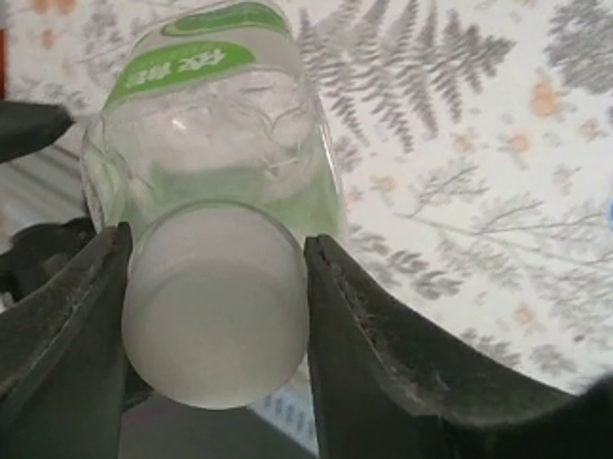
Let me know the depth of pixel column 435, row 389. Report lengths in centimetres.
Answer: 7.6
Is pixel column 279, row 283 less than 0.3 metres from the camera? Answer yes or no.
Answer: yes
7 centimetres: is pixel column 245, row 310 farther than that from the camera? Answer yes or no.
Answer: yes
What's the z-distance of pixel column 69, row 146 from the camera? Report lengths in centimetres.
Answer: 67.9
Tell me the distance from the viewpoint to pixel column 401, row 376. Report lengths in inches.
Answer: 3.2
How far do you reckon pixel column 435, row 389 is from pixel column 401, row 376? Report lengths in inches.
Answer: 0.2
